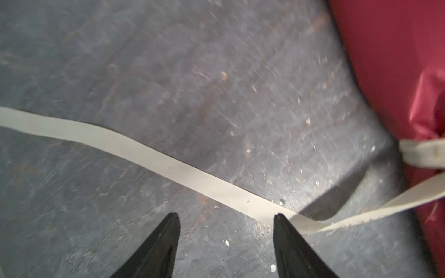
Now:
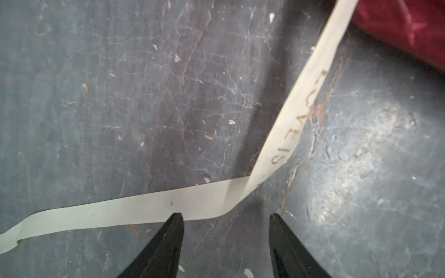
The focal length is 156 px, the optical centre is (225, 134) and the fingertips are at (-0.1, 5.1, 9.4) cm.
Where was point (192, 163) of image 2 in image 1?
[277, 187]
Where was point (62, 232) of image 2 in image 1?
[125, 160]
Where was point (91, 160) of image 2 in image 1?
[195, 129]
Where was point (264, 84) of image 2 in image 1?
[347, 178]
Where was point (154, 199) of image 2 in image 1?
[234, 190]
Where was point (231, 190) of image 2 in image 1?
[293, 218]
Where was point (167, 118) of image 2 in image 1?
[278, 149]
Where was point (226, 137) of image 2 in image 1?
[309, 189]
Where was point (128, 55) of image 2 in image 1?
[276, 88]
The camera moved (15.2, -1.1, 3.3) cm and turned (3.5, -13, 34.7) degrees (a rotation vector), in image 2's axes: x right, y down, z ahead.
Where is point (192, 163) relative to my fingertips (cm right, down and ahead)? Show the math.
In image 1: (277, 187)
Lens distortion: small
Corrected for the turn = (277, 187) rotated by (-3.5, 13, -34.7) degrees = (348, 148)
Parallax in x = 348 - 192 = 156 px
Pixels from centre = 348 - 225 = 123 px
Depth = (focal length × move right - pixels from centre × move ahead) / parallax = (156 × 15.2 - 123 × 3.3) / 156 = (2371.2 - 405.9) / 156 = 1965.3 / 156 = 12.6 cm
Right of the camera = (x - centre x) × depth / focal length = (192 - 225) × 12.6 / 156 = -2.7 cm
Down from the camera = (y - centre y) × depth / focal length = (163 - 134) × 12.6 / 156 = 2.3 cm
From the fingertips = (right, down, depth) - fingertips = (-2.7, 2.3, 12.6) - (-0.1, 5.1, 9.4) = (-2.6, -2.8, 3.2) cm
Is that point where the fingertips would close? no
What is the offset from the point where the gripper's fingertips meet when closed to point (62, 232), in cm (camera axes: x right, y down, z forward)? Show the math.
In image 1: (125, 160)
Lens distortion: small
Corrected for the turn = (125, 160) rotated by (-3.5, 13, -34.7) degrees = (198, 205)
Parallax in x = 198 - 62 = 136 px
Pixels from centre = 198 - 225 = -27 px
Depth = (focal length × move right - pixels from centre × move ahead) / parallax = (156 × 15.2 - (-27) × 3.3) / 136 = (2371.2 - (-89.1)) / 136 = 2460.3 / 136 = 18.1 cm
Right of the camera ≈ -19.0 cm
Down from the camera ≈ 10.7 cm
From the fingertips = (right, down, depth) - fingertips = (-19.0, 10.7, 18.1) - (-0.1, 5.1, 9.4) = (-18.9, 5.6, 8.7) cm
Is that point where the fingertips would close? no
